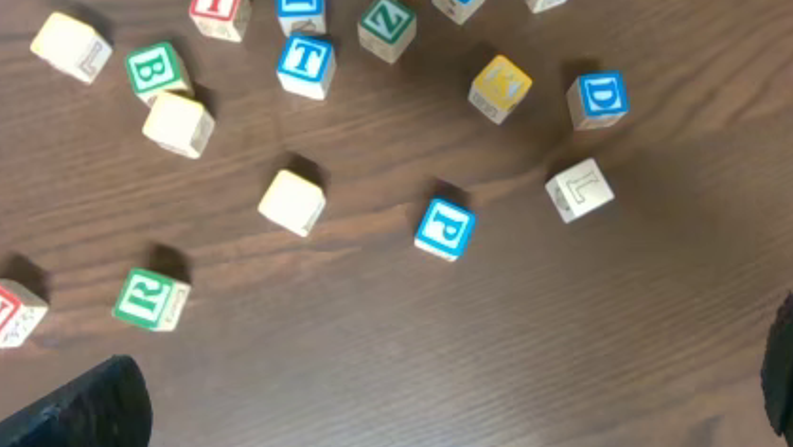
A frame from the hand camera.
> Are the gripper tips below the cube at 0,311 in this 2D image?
Yes
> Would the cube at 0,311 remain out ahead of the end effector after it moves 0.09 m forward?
Yes
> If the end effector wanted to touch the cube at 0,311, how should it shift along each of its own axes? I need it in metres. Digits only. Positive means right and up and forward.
-0.261, -0.147, 0.216
